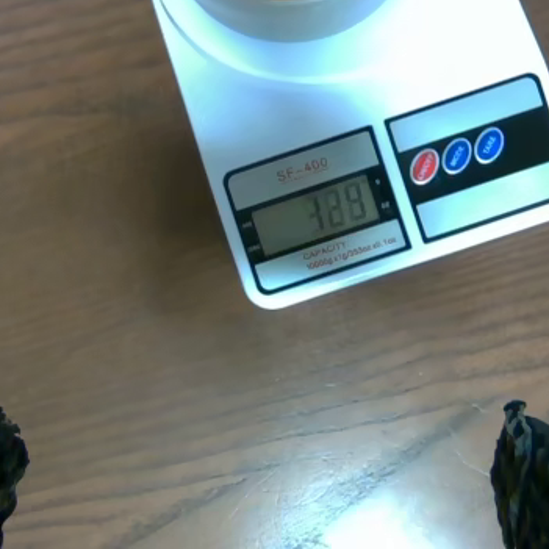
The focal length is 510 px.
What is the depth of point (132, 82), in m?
0.249
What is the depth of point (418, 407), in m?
0.223
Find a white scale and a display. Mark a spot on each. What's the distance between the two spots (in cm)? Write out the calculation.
White scale: pixel (383, 133), depth ≈ 21.6 cm
Display: pixel (330, 210), depth ≈ 21.7 cm
Difference in the image plane ≈ 4.0 cm
Depth difference = 21.7 - 21.6 = 0.1 cm
Total distance = sqrt(difference in the image plane^2 + depth difference^2) = sqrt(4.0^2 + 0.1^2) = 4.0 cm
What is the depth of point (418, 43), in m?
0.216
